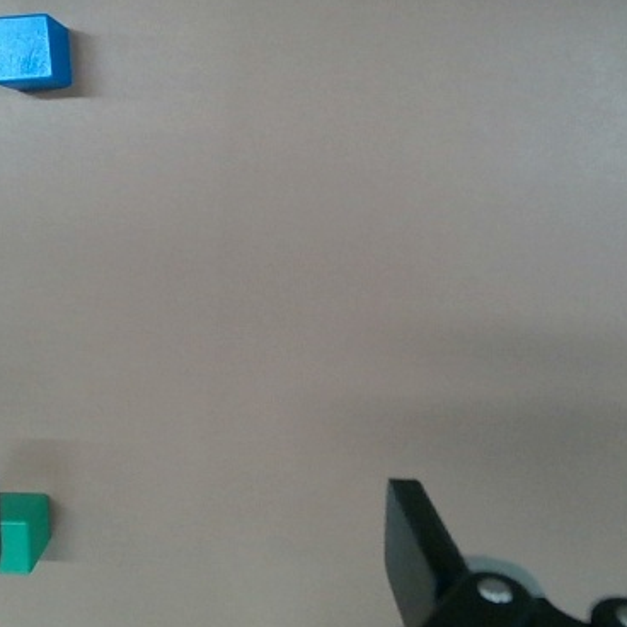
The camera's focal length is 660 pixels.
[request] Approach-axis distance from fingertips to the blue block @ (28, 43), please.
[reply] 361 mm
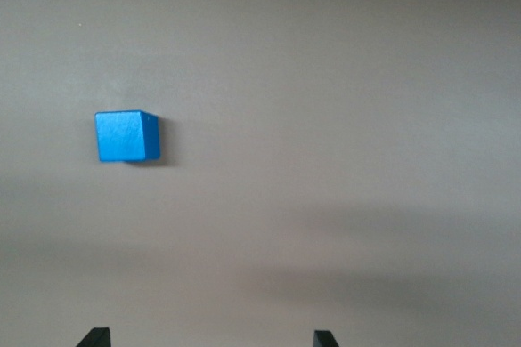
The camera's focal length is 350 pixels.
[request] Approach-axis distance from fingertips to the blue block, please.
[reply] 187 mm
